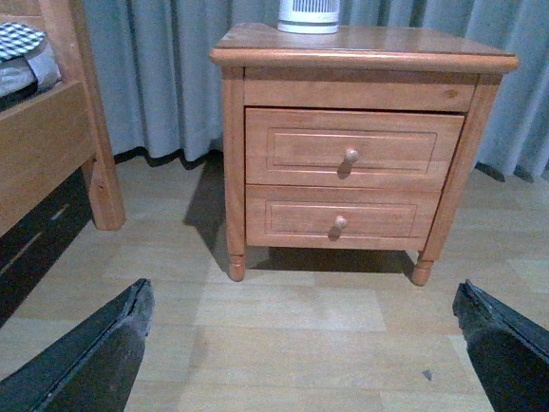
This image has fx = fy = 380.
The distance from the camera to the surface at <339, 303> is 77.9 centimeters.
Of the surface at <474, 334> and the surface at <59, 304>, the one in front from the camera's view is the surface at <474, 334>.
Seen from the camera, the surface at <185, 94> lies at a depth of 112.3 centimeters.
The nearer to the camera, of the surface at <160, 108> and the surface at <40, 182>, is the surface at <40, 182>.
